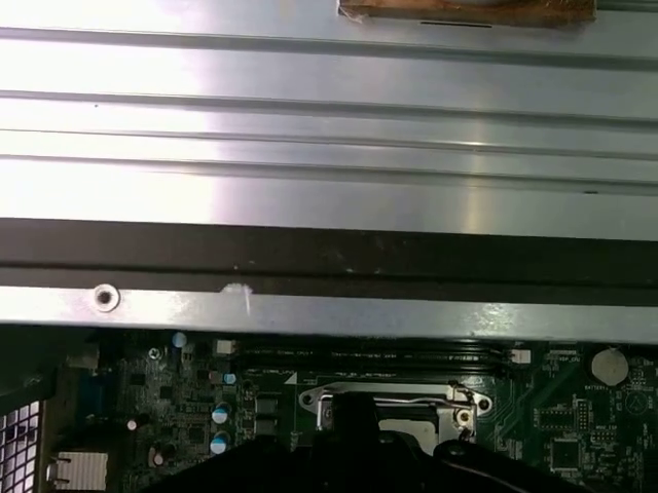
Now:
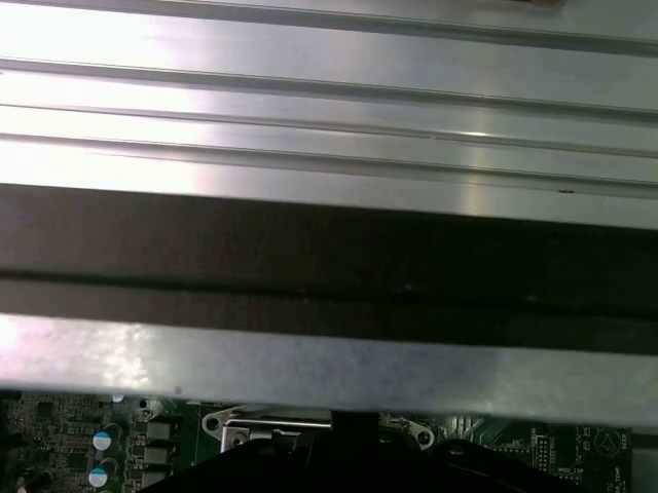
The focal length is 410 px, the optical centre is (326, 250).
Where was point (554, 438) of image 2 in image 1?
[592, 401]
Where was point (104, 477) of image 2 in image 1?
[223, 445]
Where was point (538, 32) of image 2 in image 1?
[563, 55]
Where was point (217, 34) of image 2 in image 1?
[286, 66]
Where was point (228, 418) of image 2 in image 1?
[322, 394]
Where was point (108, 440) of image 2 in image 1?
[225, 415]
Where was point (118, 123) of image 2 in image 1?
[204, 146]
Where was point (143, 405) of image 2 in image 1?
[248, 386]
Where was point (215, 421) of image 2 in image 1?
[309, 397]
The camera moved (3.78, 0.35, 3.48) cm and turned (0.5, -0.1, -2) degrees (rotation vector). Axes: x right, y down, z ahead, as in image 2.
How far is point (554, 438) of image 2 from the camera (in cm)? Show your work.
Same point in image 1: (592, 401)
Lens distortion: small
Without the rotation = (592, 401) rotated by (-0.5, 0.1, 2) degrees = (588, 415)
Parallax in x = 588 - 554 = 34 px
Pixels from centre = 588 - 326 = 262 px
Depth = (focal length * move right - pixels from centre * move ahead) / parallax = (410 * 3.78 - 262 * 3.48) / 34 = (1549.8 - 911.76) / 34 = 638.04 / 34 = 18.8 cm
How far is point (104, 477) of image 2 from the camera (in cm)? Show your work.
Same point in image 1: (223, 445)
Lens distortion: small
Without the rotation = (223, 445) rotated by (-0.5, 0.1, 2) degrees = (217, 446)
Parallax in x = 217 - 104 = 113 px
Pixels from centre = 217 - 326 = -109 px
Depth = (focal length * move right - pixels from centre * move ahead) / parallax = (410 * 3.78 - (-109) * 3.48) / 113 = (1549.8 - (-379.32)) / 113 = 1929.12 / 113 = 17.1 cm
